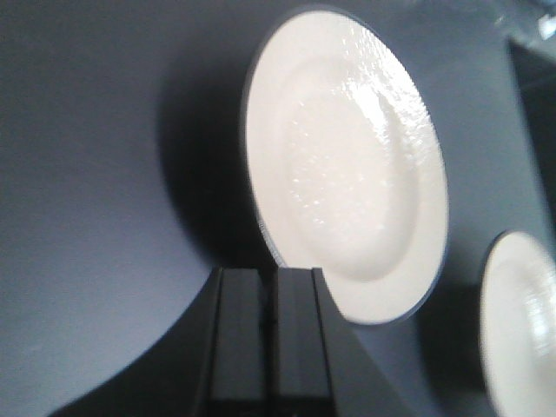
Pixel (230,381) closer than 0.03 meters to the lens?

No.

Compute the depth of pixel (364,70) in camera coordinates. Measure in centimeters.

34 centimeters.

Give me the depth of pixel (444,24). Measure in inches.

22 inches.

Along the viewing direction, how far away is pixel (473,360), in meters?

0.41 meters.

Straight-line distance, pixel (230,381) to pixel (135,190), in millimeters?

178 millimeters.

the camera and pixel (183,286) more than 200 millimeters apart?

Yes.

